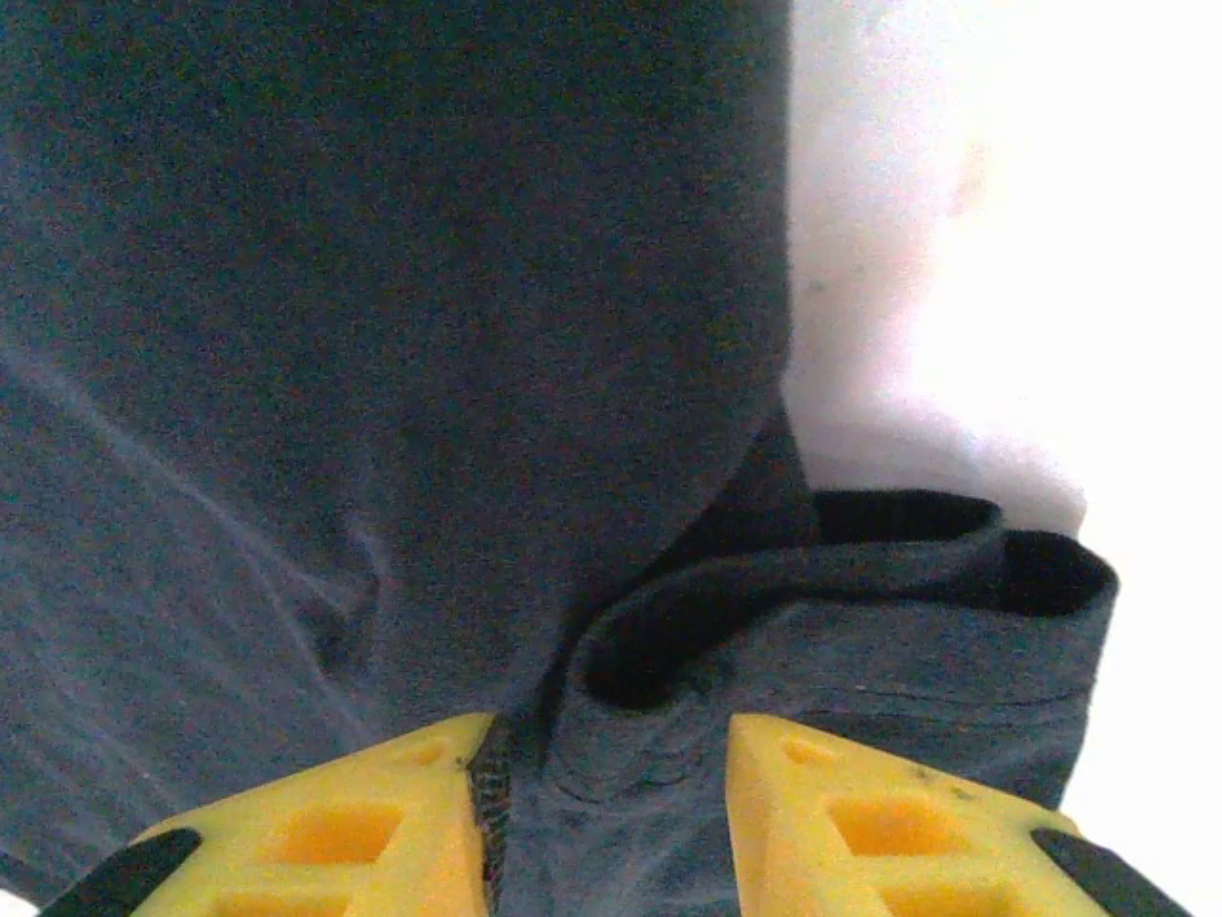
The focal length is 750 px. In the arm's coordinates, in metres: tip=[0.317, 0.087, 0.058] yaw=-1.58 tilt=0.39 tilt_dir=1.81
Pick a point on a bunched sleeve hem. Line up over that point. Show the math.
Bunched sleeve hem: at (841, 610)
Going straight down, the gripper lands at: (675, 622)
Gap right in the image ≈ 0.023 m
Gap up in the image ≈ 0.007 m
Image right, in the arm's axes = (cos(yaw), sin(yaw)) = (cos(-1.58), sin(-1.58)) = (-0.009, -1.000)
Image up, in the arm's axes = (-sin(yaw), cos(yaw)) = (1.000, -0.009)
Move = gap right × image right + gap up × image up = 0.023 × (-0.009, -1.000) + 0.007 × (1.000, -0.009) = (0.007, -0.023) m
Target = tip + move = (0.317, 0.087) + (0.007, -0.023) = (0.324, 0.064) m
Distance to move = √(0.007² + (-0.023)²) = 0.024 m
Lined up before the move (within 0.02 m)? 0.024 ≥ 0.02, so no
